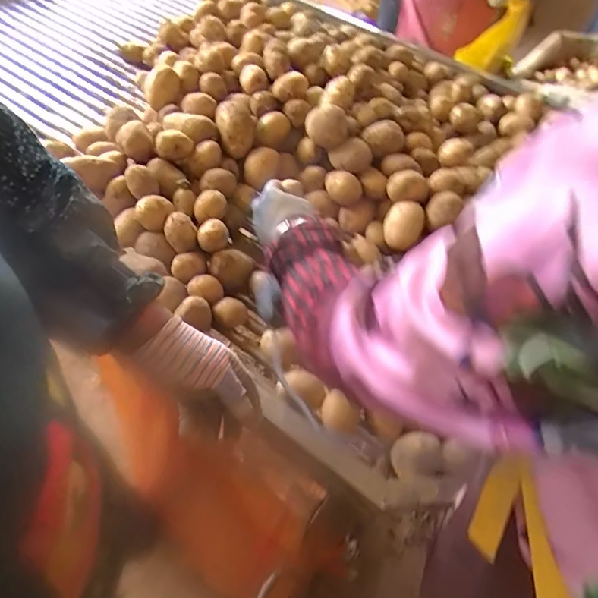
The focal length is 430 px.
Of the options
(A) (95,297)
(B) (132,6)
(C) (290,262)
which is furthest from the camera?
(B) (132,6)

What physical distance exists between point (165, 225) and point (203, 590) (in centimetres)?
91.2

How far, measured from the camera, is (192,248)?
0.62 meters

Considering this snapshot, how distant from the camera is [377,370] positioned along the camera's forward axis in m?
0.28

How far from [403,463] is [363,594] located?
83.9 centimetres

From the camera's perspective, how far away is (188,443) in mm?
927

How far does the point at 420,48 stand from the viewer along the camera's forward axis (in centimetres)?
112.6

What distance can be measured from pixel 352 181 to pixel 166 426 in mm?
652

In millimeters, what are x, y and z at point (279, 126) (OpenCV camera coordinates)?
(-34, -301, 753)

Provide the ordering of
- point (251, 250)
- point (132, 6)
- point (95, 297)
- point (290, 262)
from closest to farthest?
point (95, 297) → point (290, 262) → point (251, 250) → point (132, 6)

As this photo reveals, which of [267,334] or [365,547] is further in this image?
[365,547]

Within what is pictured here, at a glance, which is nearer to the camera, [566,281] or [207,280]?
[566,281]

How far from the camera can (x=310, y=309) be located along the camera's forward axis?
0.39m

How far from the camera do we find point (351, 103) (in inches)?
30.66

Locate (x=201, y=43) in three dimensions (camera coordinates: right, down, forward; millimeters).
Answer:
(-202, -529, 895)

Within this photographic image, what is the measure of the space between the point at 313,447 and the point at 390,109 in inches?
24.79

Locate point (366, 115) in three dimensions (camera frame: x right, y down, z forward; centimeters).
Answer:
(12.3, -33.1, 78.1)

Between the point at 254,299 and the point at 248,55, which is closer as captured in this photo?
the point at 254,299

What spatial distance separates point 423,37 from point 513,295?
4.531 feet

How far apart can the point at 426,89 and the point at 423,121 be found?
0.33m

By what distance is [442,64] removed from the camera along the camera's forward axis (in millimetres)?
1044

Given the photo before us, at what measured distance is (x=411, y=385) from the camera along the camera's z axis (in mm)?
258

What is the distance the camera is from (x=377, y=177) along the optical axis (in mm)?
725
